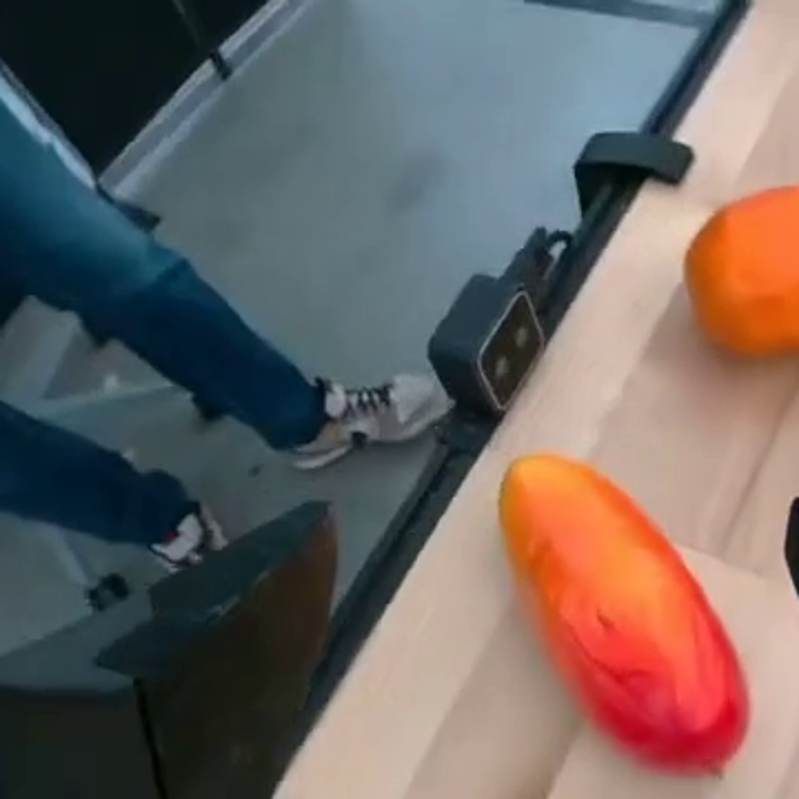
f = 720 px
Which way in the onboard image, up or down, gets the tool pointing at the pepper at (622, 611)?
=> down
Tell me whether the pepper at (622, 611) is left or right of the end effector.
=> right
